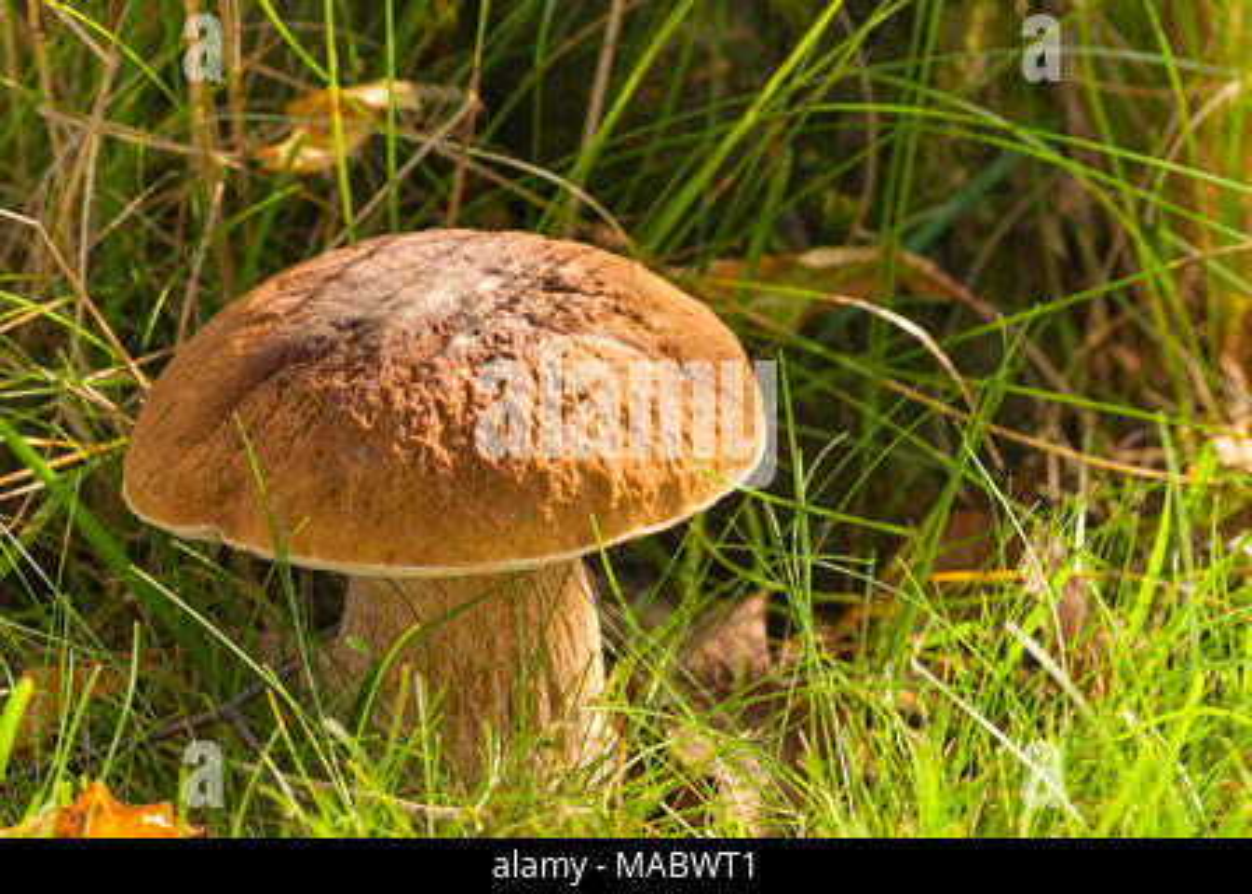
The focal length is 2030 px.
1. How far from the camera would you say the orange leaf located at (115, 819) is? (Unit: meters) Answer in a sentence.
The orange leaf located at (115, 819) lies at roughly 0.364 m from the camera.
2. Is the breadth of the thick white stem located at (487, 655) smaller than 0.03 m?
no
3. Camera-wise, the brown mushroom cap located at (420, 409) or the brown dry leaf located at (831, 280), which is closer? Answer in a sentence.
Between the brown dry leaf located at (831, 280) and the brown mushroom cap located at (420, 409), the nearer to the camera turns out to be the brown mushroom cap.
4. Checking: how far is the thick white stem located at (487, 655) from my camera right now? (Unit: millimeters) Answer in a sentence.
The depth of the thick white stem located at (487, 655) is 428 mm.
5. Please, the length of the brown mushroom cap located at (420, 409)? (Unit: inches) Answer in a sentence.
The physical length of the brown mushroom cap located at (420, 409) comes to roughly 4.7 in.
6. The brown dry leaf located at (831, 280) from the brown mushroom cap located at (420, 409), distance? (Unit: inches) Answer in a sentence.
The real-world distance between the brown dry leaf located at (831, 280) and the brown mushroom cap located at (420, 409) is approximately 6.6 in.
